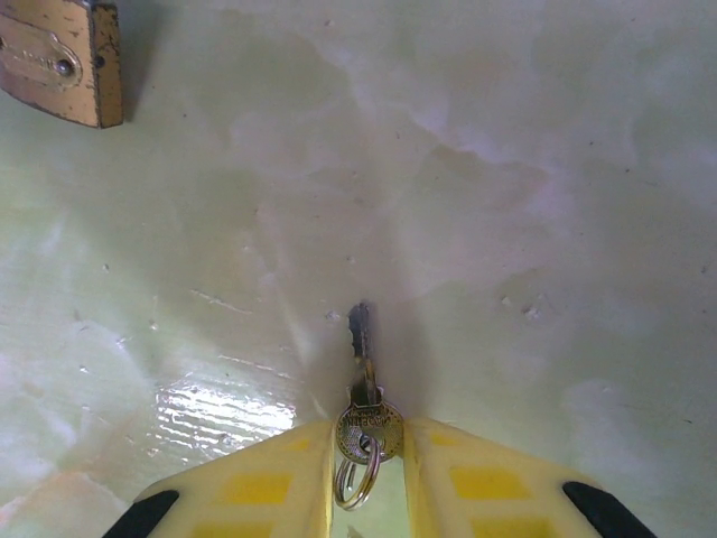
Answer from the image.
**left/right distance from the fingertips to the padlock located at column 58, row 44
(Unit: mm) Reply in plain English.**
The sideways correction needed to align the end effector with the padlock located at column 58, row 44 is 65 mm left.

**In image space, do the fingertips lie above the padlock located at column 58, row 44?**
No.

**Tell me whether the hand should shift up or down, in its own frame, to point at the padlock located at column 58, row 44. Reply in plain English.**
In the gripper's own frame, the vertical direction toward the padlock located at column 58, row 44 is up.

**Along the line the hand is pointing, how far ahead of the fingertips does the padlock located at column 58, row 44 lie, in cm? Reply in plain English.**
In the pointing direction, the distance still to close between the jaws and the padlock located at column 58, row 44 is 3.2 cm.

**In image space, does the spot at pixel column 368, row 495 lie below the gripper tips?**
Yes.

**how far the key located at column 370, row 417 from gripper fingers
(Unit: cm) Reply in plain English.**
The gap between the jaw tips and the key located at column 370, row 417 is about 0.5 cm.

